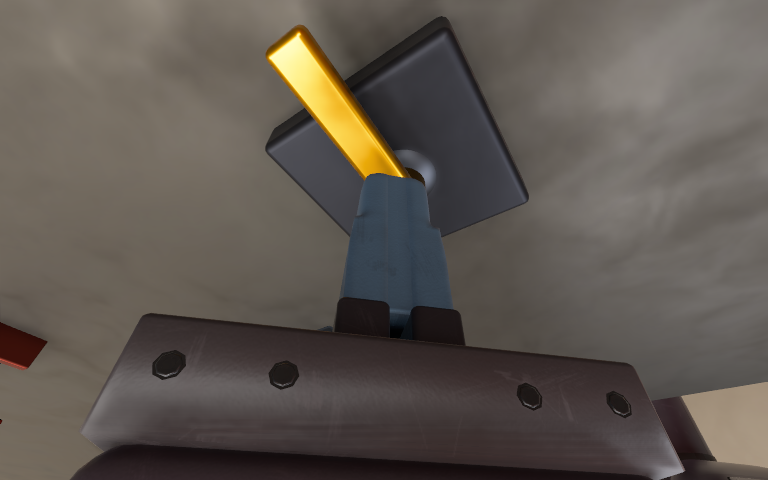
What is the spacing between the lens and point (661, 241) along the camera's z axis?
234 millimetres

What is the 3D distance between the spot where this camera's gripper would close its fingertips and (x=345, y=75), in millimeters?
78

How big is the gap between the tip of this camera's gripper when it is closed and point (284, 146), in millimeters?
73

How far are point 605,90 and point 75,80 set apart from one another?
0.247 metres

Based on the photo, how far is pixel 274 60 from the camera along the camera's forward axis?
0.414ft

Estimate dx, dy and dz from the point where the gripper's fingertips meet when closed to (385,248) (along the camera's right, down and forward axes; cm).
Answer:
(0.0, 1.0, -3.8)

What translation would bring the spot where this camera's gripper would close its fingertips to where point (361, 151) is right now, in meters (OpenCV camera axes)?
(-0.010, -0.029, 0.019)

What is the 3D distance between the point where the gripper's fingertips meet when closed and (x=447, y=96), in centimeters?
6.3

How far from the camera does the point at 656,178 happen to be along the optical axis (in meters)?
0.200

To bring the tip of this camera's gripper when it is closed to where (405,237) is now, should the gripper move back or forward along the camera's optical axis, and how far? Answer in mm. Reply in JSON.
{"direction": "back", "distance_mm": 33}

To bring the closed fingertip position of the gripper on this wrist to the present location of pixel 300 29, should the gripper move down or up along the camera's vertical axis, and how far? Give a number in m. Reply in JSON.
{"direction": "up", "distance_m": 0.061}

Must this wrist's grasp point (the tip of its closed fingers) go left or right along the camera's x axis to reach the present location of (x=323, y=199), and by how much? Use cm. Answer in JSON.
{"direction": "left", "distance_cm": 3.3}

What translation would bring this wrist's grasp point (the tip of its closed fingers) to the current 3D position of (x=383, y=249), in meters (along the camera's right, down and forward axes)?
(-0.001, 0.010, -0.039)

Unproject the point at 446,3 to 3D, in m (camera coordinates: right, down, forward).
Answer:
(0.025, -0.094, 0.145)

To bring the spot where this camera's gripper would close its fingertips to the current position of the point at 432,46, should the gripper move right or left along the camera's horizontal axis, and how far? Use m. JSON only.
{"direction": "right", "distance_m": 0.018}

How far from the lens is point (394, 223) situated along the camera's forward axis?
0.101 meters

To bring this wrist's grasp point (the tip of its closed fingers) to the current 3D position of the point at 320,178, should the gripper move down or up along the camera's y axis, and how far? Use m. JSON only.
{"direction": "up", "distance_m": 0.023}

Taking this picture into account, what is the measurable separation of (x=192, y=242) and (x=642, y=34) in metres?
0.271

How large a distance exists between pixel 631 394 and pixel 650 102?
158mm

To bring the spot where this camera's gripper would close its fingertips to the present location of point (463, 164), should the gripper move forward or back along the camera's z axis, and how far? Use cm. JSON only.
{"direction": "forward", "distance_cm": 4.6}
